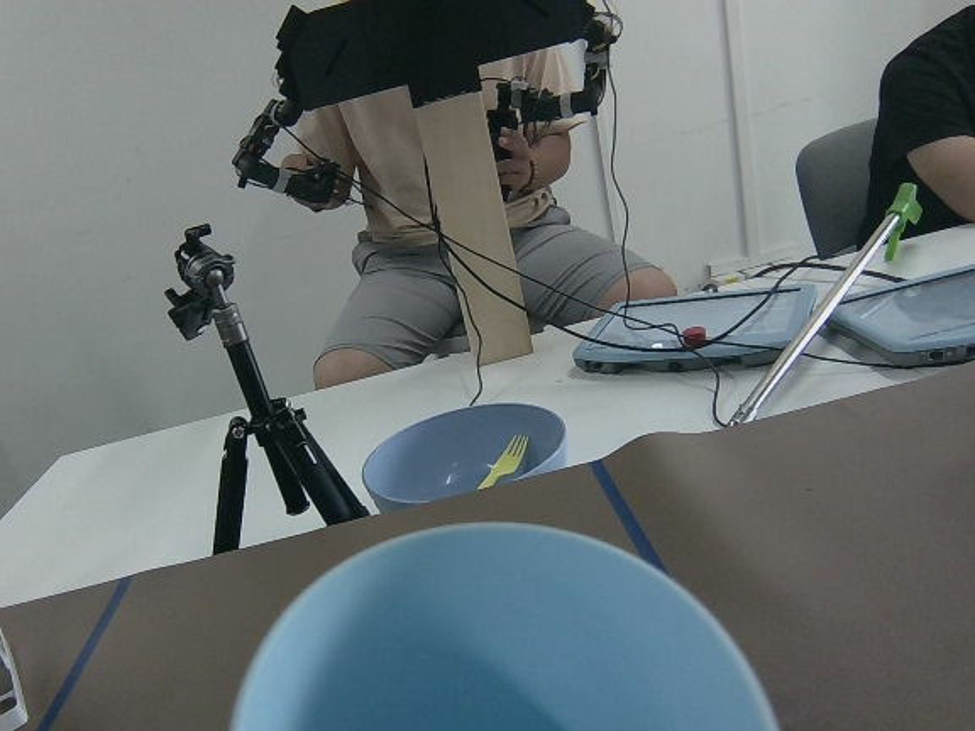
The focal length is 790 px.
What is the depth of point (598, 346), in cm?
109.4
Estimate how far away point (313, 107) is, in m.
1.108
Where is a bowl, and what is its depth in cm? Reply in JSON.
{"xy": [442, 456], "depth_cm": 81.3}
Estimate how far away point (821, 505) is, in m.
0.510
